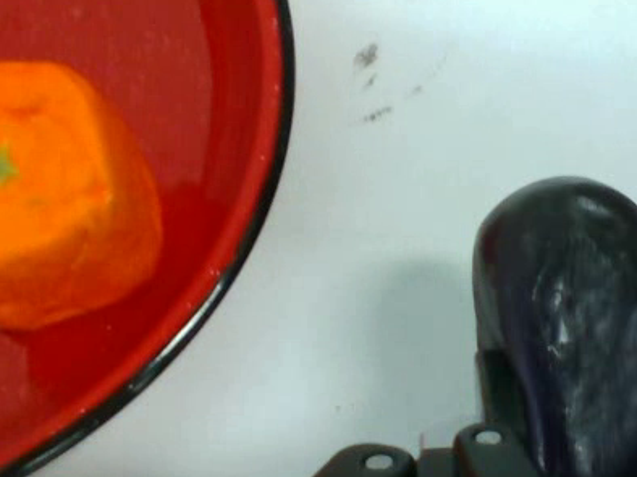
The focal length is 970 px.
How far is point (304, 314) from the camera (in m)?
0.272
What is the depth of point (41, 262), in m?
0.228
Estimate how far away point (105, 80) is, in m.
0.285
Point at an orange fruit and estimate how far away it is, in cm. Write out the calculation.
Pixel: (28, 191)
Endpoints: (39, 62), (39, 329)
Size in pixels = 329 − 62 = 267 px
Actual size ≈ 6.7 cm
Distance from the camera = focal length × actual size / size in pixels = 970 × 6.7 / 267 = 24.3 cm
